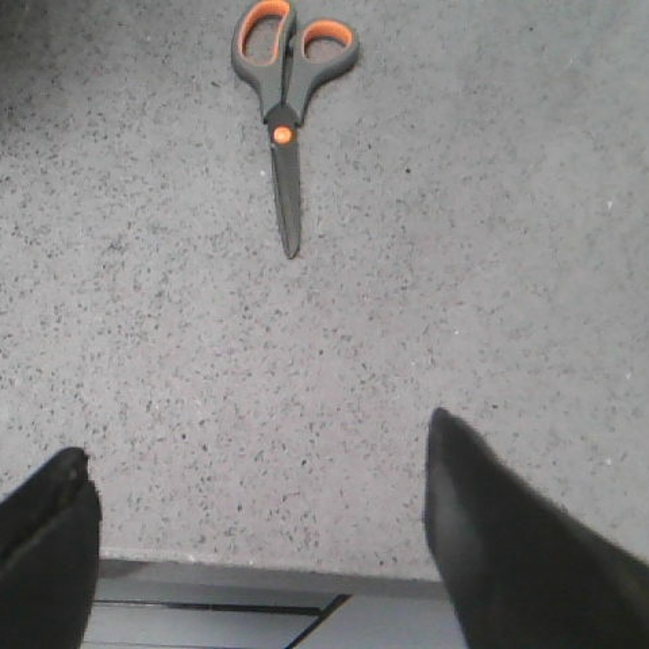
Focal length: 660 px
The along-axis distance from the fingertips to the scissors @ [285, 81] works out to 32 cm.
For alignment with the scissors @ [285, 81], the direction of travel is right.
